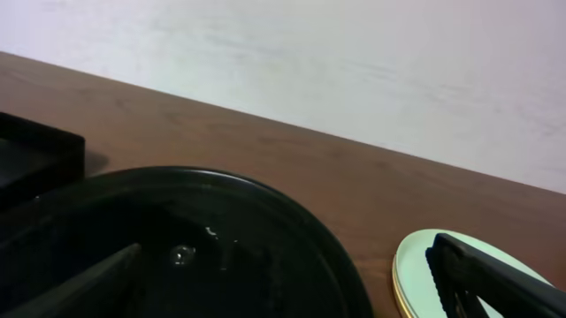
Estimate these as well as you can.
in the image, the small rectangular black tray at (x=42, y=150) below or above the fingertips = Above
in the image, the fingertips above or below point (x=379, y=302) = Above
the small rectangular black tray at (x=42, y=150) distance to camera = 38.0 cm
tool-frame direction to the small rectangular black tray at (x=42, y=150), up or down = Down
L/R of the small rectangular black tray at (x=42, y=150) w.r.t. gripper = Left
